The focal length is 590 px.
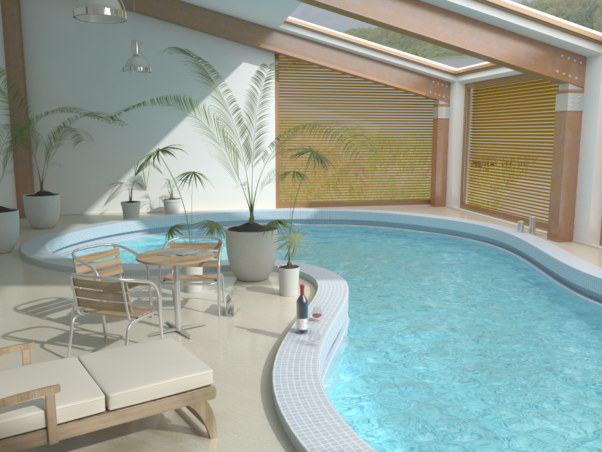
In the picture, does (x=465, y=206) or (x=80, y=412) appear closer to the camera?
(x=80, y=412)

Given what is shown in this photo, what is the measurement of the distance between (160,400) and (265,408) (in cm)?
86

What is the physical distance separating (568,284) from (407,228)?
5.10 m

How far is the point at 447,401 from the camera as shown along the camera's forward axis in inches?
180

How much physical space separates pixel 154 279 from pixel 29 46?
7955mm

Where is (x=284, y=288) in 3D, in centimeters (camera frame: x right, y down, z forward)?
(-19, 70, 660)

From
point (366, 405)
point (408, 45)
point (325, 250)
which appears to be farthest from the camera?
point (408, 45)

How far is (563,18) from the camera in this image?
682 inches

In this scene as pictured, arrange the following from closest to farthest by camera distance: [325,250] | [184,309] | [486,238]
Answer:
[184,309] < [325,250] < [486,238]

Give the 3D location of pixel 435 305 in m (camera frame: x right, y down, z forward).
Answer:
(1.65, 0.98, 7.14)

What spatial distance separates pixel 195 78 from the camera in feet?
44.0

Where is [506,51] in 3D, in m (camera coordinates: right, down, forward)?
(3.24, -2.74, 9.18)

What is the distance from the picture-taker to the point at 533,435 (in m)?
4.05

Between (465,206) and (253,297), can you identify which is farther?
(465,206)

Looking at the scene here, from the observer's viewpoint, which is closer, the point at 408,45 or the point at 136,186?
the point at 136,186

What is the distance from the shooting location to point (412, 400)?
4.60m

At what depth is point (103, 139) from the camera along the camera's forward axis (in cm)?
1322

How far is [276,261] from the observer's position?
808cm

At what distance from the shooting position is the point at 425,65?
13.7 metres

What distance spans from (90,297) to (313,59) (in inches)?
396

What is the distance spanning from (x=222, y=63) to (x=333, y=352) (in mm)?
9530

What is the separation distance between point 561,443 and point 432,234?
8449mm

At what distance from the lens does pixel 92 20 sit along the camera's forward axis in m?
5.93
